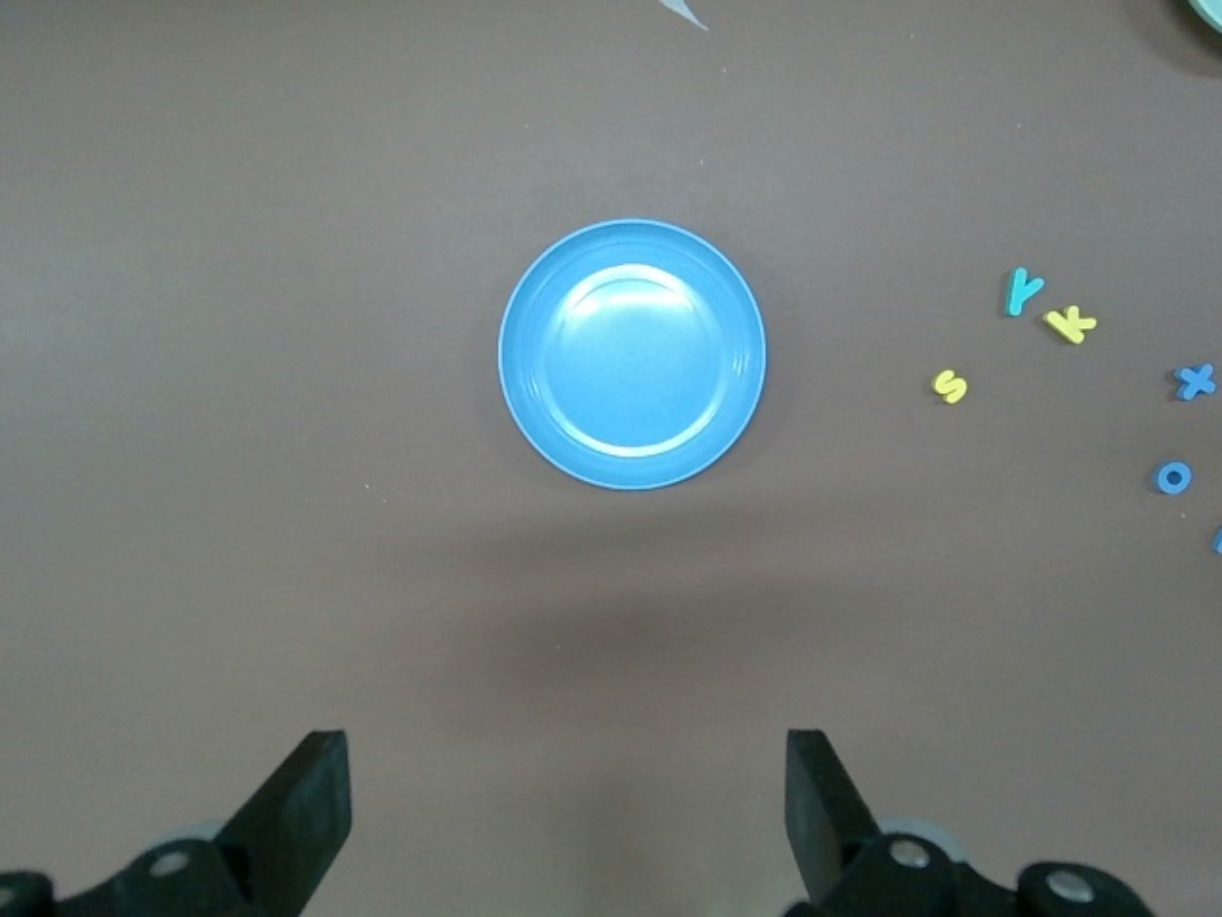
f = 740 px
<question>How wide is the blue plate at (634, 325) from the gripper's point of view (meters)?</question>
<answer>approx. 0.194 meters</answer>
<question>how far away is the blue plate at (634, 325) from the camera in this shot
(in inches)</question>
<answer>approx. 22.0 inches</answer>
